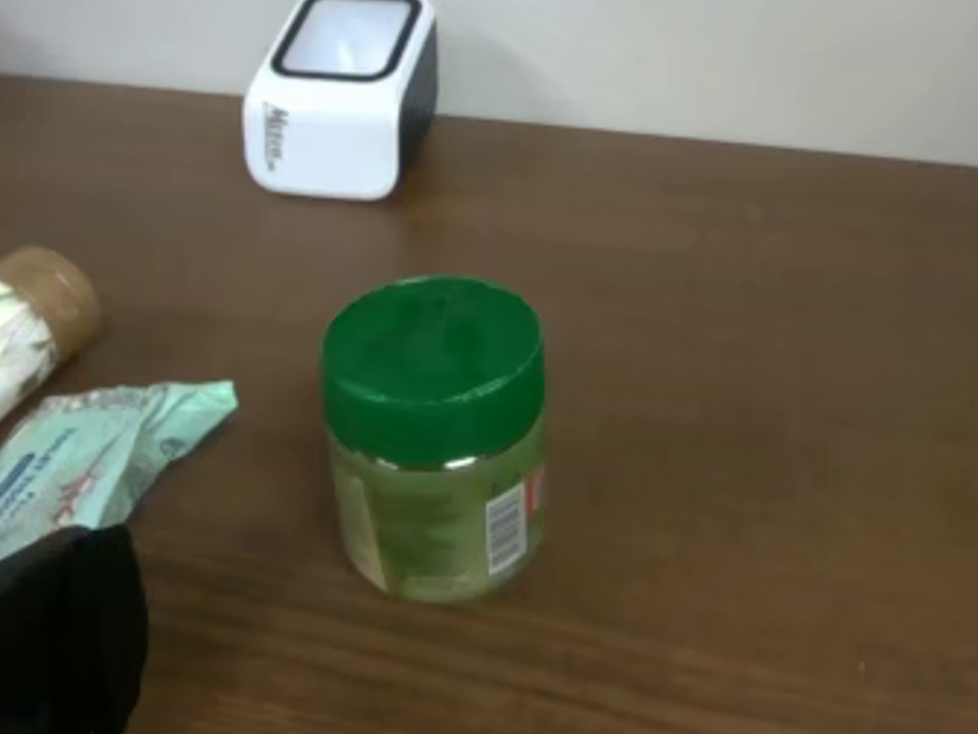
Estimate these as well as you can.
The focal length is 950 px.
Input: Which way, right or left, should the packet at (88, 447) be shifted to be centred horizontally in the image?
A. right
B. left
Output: A
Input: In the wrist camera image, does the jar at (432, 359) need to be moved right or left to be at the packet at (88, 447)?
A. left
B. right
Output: A
